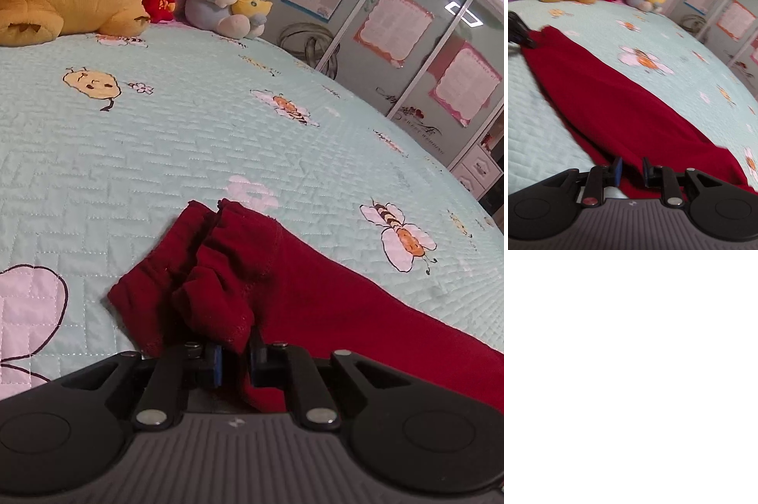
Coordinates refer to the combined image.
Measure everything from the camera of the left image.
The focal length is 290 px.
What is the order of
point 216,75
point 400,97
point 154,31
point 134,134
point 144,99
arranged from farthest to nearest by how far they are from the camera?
point 400,97 → point 154,31 → point 216,75 → point 144,99 → point 134,134

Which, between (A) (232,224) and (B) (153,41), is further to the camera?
(B) (153,41)

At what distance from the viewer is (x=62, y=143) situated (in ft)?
0.67

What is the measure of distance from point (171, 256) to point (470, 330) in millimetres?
448

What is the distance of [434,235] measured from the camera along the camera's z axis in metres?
0.49

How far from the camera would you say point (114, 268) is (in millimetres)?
160

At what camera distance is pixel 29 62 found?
0.895 ft

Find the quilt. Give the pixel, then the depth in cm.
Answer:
(124, 154), 22.8 cm

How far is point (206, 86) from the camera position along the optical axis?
42.1cm

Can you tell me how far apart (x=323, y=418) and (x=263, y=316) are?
0.332 ft

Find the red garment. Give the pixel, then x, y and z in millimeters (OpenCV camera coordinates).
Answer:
(337,310), at (66, 44, 210)

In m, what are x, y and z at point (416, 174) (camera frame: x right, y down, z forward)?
(0.501, -0.236, 0.747)

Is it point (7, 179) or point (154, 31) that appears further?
point (154, 31)

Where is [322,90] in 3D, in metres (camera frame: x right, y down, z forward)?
(0.249, -0.561, 0.866)

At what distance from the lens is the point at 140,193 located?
0.683ft

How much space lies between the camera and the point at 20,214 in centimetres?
14.6

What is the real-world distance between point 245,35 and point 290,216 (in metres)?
1.15

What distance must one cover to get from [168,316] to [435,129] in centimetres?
260.9

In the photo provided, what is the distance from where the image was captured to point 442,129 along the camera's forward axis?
1874mm
